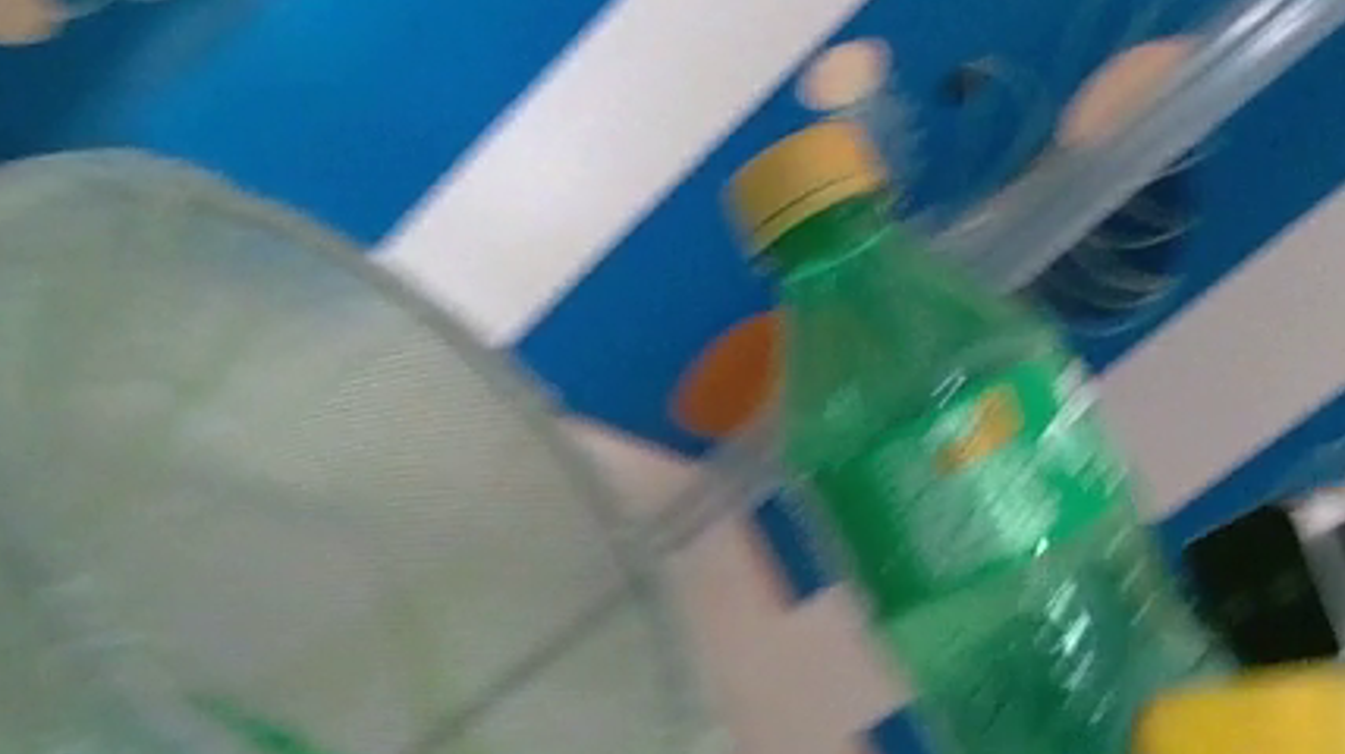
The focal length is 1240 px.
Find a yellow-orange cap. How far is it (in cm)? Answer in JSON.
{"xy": [815, 168], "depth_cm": 24.5}
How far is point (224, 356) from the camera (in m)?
0.463
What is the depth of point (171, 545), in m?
0.509
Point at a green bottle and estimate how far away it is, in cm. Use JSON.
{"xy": [963, 475], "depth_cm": 22.1}
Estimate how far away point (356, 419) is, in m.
0.496
